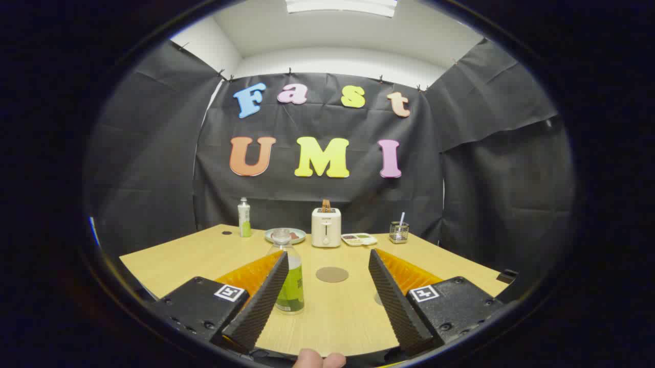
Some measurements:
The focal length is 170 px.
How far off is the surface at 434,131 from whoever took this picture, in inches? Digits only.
39

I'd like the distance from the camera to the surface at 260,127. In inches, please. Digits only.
37

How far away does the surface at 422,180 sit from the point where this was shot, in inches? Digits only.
39

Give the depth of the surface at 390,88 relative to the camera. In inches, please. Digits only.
41

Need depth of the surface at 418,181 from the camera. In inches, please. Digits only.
39

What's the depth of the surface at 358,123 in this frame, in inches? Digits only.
40

